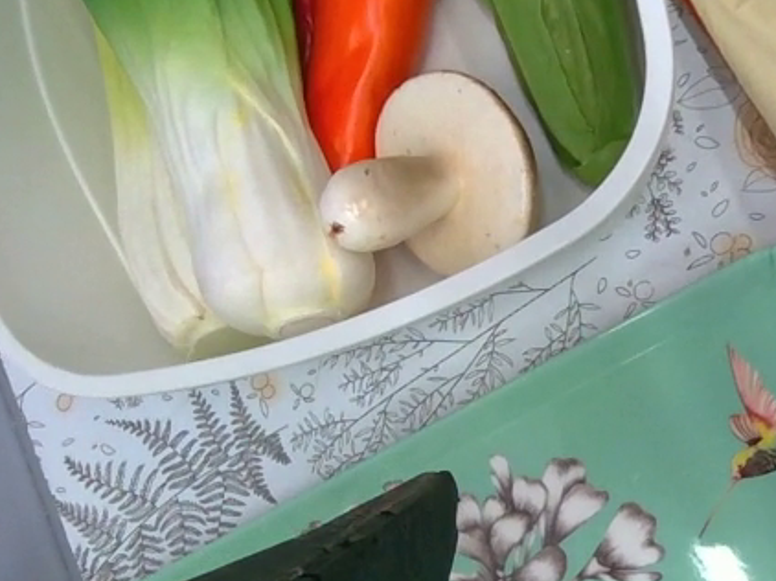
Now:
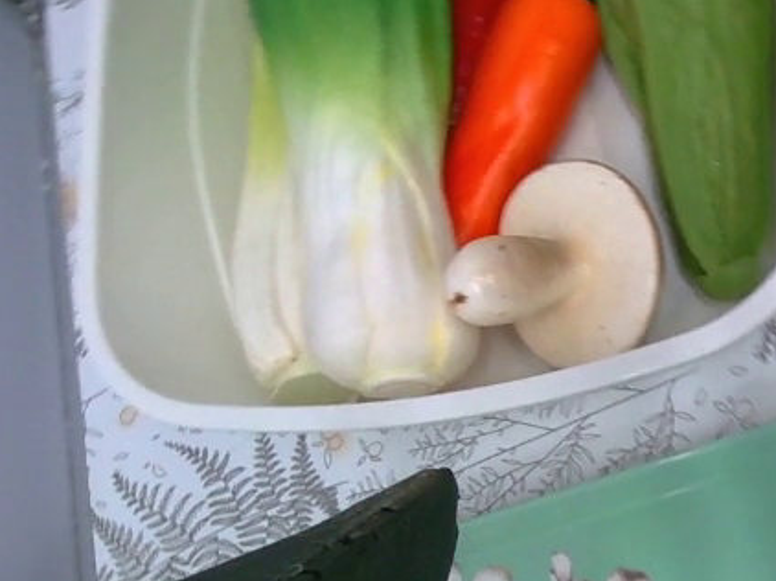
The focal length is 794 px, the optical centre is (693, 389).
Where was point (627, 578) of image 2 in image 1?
[562, 466]
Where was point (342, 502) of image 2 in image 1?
[288, 449]
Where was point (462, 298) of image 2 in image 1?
[339, 228]
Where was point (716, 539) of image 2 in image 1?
[636, 416]
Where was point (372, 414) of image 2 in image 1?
[283, 352]
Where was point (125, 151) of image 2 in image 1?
out of view
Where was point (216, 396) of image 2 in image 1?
[131, 364]
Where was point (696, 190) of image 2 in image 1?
[553, 81]
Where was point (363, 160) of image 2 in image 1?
[217, 108]
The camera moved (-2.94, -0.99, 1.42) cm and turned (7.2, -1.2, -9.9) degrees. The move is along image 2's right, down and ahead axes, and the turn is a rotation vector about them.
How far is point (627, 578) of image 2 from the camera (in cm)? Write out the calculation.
In image 1: (562, 466)
Lens distortion: small
Without the rotation = (562, 466) rotated by (-7.2, 1.2, 9.9) degrees = (557, 545)
Shift in x = 557 − 627 = -70 px
Pixels from centre = 557 − 693 = -136 px
Depth = (focal length × move right − pixels from centre × move ahead) / shift = (794 × (-2.94) − (-136) × 1.42) / (-70) = (-2334.36 − (-193.12)) / (-70) = -2141.24 / (-70) = 30.6 cm
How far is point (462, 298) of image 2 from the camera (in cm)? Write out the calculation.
In image 1: (339, 228)
Lens distortion: small
Without the rotation = (339, 228) rotated by (-7.2, 1.2, 9.9) degrees = (389, 275)
Shift in x = 389 − 462 = -73 px
Pixels from centre = 389 − 693 = -304 px
Depth = (focal length × move right − pixels from centre × move ahead) / shift = (794 × (-2.94) − (-304) × 1.42) / (-73) = (-2334.36 − (-431.68)) / (-73) = -1902.68 / (-73) = 26.1 cm
